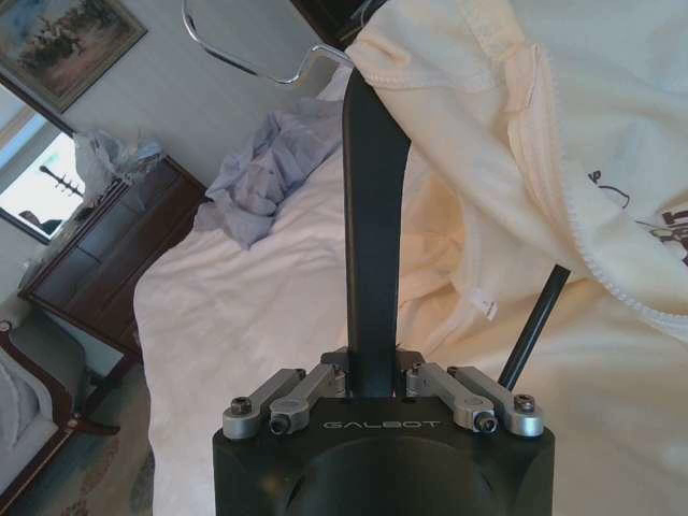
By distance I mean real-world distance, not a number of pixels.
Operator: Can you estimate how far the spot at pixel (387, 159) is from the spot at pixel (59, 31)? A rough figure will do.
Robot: around 321 cm
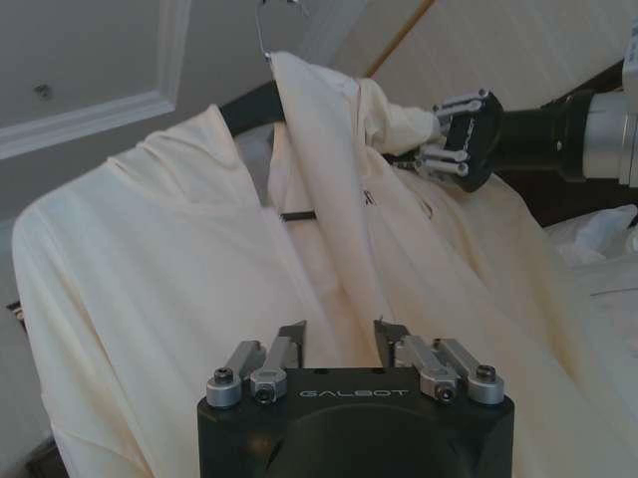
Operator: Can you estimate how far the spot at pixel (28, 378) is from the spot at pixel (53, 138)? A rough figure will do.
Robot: around 164 cm
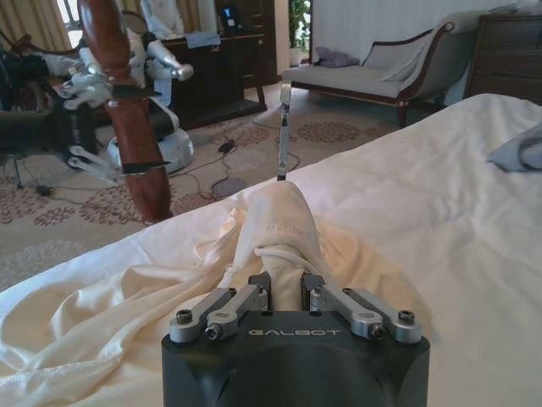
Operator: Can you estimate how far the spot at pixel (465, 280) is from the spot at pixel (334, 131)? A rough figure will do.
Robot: around 258 cm
